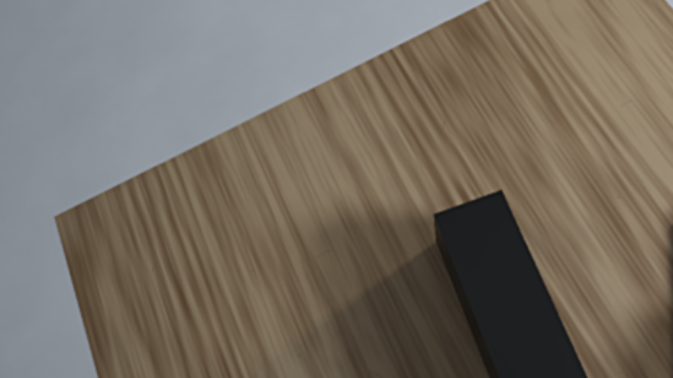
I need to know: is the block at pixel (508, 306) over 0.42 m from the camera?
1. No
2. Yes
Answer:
1. No
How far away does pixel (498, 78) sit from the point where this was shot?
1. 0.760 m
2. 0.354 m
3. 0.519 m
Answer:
2. 0.354 m
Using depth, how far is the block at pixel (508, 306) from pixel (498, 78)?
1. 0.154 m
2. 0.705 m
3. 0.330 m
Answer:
1. 0.154 m
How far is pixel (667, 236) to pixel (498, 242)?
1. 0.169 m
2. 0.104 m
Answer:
2. 0.104 m
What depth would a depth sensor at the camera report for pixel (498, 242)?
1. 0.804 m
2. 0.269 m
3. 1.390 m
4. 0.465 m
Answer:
2. 0.269 m
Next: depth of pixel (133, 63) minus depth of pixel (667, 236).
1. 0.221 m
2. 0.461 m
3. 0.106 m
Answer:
3. 0.106 m
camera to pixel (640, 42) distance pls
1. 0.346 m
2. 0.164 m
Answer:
1. 0.346 m
